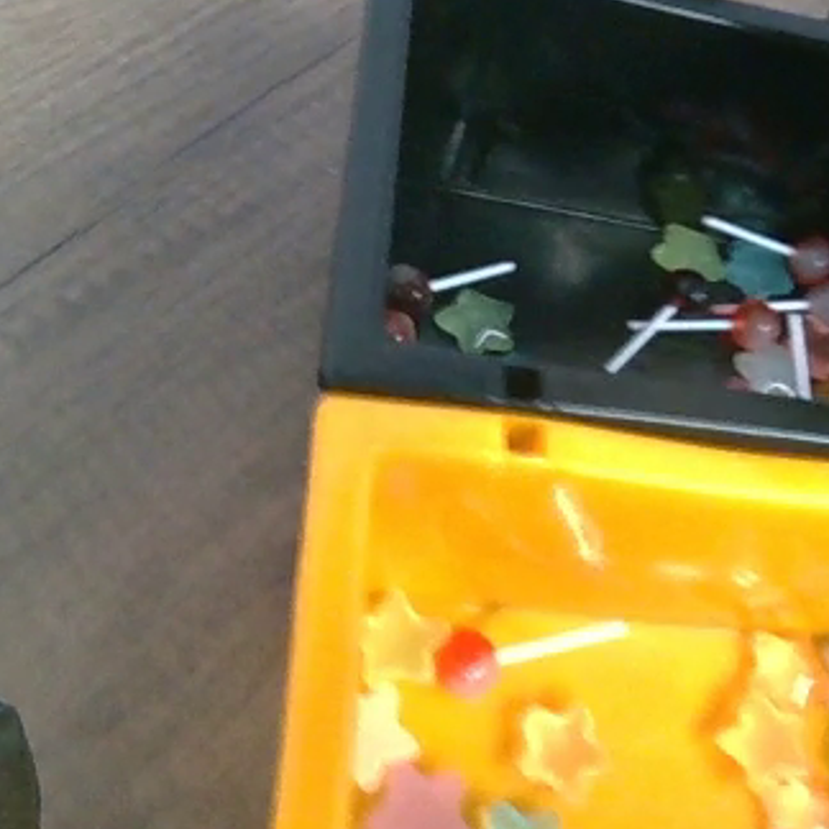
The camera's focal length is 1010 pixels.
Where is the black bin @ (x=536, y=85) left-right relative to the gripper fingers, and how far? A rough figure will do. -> I'd say 1cm to the right.
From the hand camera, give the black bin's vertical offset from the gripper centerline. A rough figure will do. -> It's 3cm up.
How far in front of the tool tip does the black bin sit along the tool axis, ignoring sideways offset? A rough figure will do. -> 20cm along the approach axis.
